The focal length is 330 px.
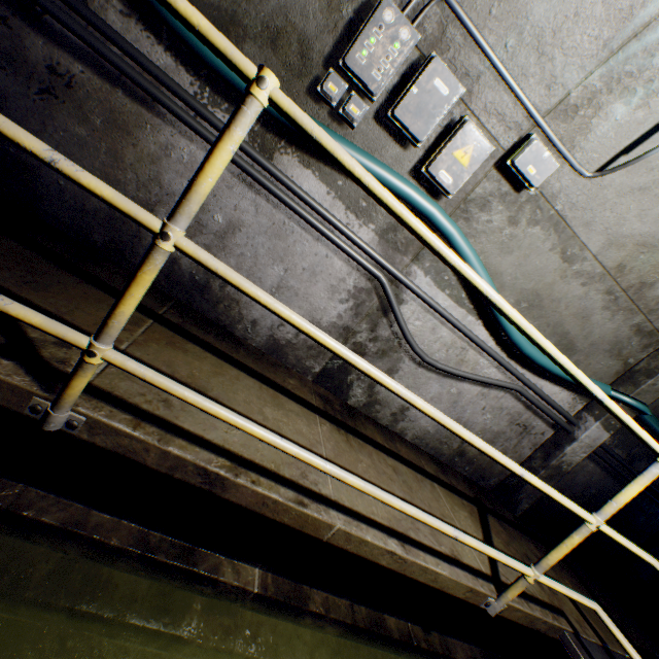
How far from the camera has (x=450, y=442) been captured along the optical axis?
333 centimetres

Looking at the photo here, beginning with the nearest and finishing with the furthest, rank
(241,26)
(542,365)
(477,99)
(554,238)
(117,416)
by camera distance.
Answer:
(117,416), (241,26), (477,99), (554,238), (542,365)

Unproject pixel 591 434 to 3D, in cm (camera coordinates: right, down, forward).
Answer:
(258, 103, 324)

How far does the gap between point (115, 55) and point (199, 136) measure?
0.52 metres

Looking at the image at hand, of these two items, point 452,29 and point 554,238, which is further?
point 554,238

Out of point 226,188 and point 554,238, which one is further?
point 554,238

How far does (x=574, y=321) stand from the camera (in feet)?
9.71

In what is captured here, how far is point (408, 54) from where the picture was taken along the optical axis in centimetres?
194

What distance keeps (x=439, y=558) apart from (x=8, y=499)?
2151 millimetres

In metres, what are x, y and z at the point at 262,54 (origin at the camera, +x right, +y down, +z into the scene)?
(-0.40, -1.64, 1.96)

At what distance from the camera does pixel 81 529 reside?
4.95 ft

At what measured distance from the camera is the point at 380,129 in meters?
2.20

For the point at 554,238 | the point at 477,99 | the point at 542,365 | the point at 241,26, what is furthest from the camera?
the point at 542,365

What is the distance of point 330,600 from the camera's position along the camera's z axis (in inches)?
80.7

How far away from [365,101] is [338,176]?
47 cm

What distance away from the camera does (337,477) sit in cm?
142

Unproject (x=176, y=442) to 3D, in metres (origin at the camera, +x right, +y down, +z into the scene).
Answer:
(-0.62, 0.46, 1.34)

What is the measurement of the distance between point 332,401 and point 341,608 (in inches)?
53.1

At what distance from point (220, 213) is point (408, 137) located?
4.44ft

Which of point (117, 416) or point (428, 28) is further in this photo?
point (428, 28)

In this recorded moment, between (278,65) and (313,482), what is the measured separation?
95.3 inches

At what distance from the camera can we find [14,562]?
140cm

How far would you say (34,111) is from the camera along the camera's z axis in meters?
1.89
